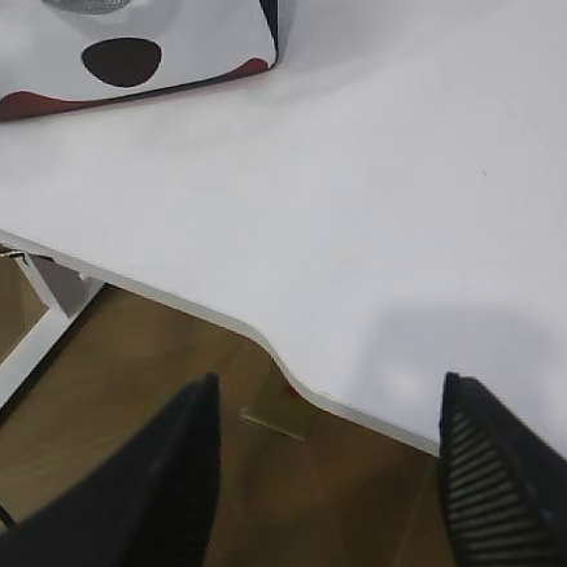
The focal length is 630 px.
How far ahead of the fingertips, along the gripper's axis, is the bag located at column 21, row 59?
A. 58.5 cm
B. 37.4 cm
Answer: B.
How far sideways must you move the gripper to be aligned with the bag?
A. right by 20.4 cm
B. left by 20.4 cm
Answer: B.
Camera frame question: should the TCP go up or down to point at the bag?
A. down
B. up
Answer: B.
